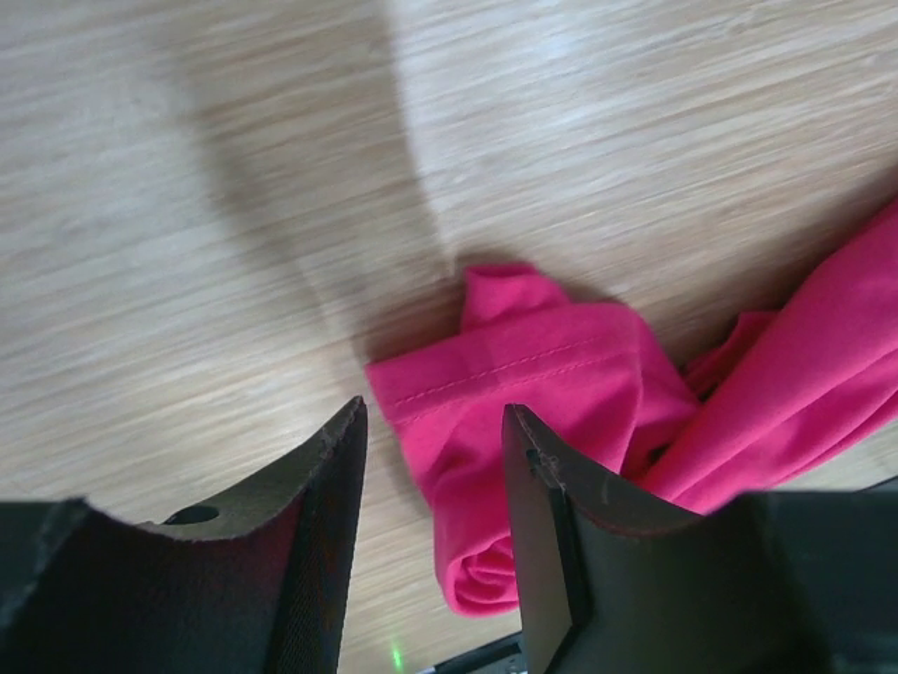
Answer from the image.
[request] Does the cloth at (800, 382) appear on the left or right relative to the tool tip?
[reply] right
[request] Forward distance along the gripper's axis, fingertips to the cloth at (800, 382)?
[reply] 2.8 cm
